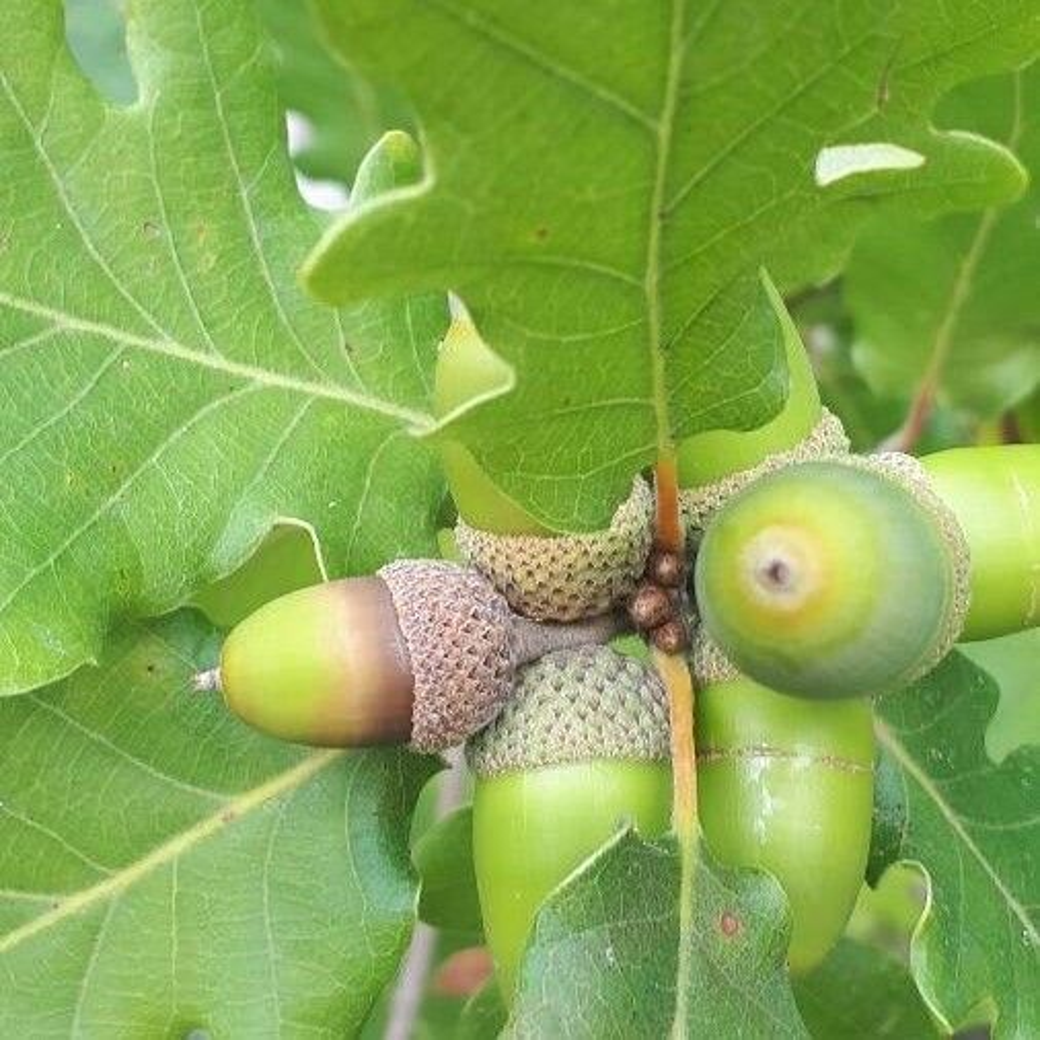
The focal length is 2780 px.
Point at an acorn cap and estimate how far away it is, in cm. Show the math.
Location: (576, 714)
Opposite edges: (467, 745), (664, 693)
Size in pixels = √((664 - 467)² + (745 - 693)²) = 204 px
Actual size ≈ 1.7 cm
Distance = focal length · actual size / size in pixels = 2780 · 1.7 / 204 = 23.2 cm
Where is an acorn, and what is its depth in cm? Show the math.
Location: (385, 658)
Opposite edges: (200, 683), (615, 625)
Size in pixels = √((615 - 200)² + (683 - 625)²) = 419 px
Actual size ≈ 3.4 cm
Distance = focal length · actual size / size in pixels = 2780 · 3.4 / 419 = 22.6 cm
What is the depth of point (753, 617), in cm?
20.7
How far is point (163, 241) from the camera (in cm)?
24.8
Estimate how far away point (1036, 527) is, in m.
0.229
